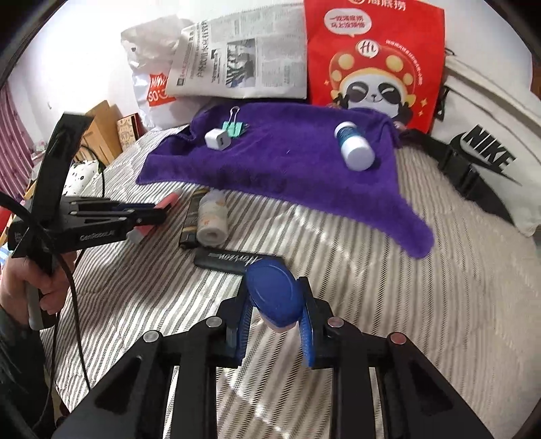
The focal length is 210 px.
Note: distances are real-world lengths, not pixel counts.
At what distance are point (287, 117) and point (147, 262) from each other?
315 mm

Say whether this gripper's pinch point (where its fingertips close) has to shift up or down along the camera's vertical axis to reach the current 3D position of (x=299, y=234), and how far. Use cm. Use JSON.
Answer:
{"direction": "up", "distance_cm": 3.3}

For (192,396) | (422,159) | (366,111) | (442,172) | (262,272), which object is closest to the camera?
(192,396)

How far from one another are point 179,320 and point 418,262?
0.694 feet

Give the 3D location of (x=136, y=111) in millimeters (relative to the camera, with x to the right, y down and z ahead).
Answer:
(-576, -493, 614)

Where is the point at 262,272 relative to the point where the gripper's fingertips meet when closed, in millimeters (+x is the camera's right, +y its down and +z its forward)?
(-7, -16, -32)

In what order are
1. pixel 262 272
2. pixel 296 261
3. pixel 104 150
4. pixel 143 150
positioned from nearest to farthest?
pixel 262 272 < pixel 296 261 < pixel 143 150 < pixel 104 150

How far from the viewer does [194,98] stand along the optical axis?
36.6 cm

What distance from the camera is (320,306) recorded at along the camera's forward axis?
0.08 metres

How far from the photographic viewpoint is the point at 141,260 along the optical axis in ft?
0.61

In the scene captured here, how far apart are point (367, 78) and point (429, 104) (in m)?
0.11

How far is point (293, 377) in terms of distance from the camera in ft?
0.37

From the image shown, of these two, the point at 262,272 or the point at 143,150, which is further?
the point at 143,150

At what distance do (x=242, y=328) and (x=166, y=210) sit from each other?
194mm

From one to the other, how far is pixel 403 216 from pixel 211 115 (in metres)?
0.37

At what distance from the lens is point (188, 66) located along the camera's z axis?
0.28 metres

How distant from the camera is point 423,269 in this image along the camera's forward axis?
0.15 meters

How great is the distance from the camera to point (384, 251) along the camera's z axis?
165 millimetres

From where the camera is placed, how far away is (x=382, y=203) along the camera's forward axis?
0.16 m

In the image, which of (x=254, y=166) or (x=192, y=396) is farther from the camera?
(x=254, y=166)

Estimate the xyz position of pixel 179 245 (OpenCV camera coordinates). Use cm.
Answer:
(-9.3, 1.5, 18.8)

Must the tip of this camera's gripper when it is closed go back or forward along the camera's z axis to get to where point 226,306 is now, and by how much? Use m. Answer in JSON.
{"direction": "back", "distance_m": 0.046}

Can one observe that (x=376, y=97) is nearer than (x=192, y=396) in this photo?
No

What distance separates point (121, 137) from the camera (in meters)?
0.67

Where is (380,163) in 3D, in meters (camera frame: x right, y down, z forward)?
(0.128, -0.081, 0.220)

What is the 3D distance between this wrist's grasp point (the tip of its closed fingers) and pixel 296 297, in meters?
0.04

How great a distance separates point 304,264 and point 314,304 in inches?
3.30
